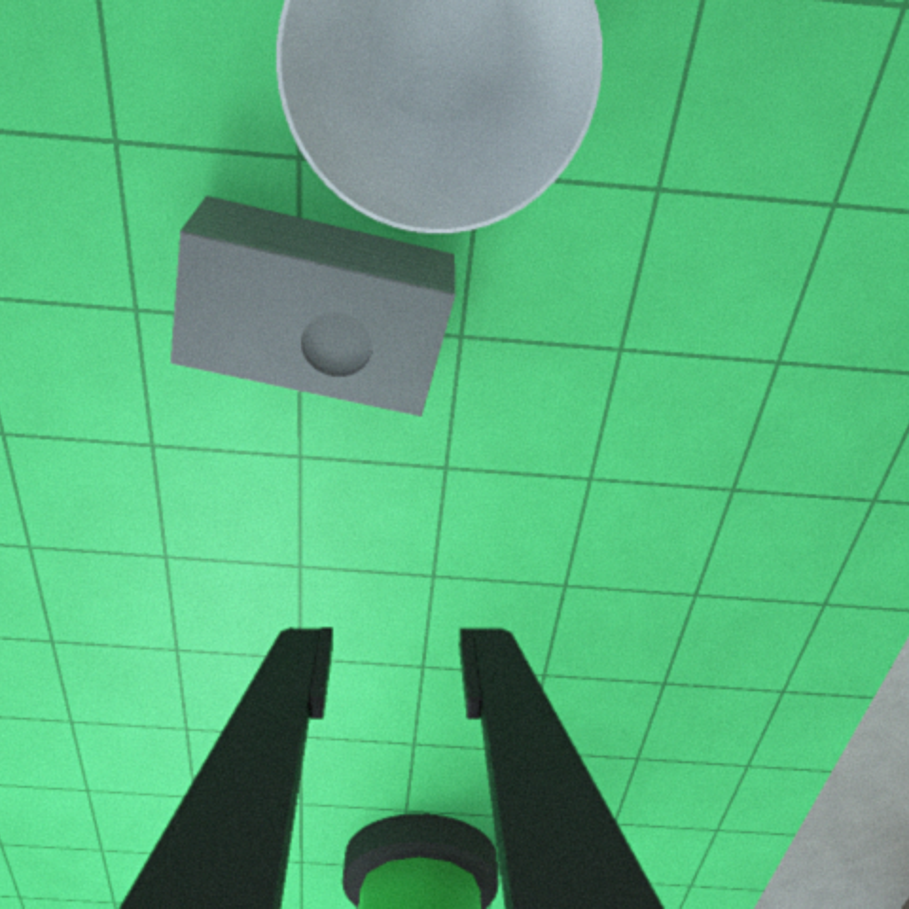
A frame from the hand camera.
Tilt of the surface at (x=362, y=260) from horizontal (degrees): 90
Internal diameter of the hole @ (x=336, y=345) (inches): 0.9
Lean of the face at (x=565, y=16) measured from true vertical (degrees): 24
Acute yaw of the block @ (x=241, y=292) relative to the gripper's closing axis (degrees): 12
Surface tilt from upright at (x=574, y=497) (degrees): 90
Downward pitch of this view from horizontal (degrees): 56
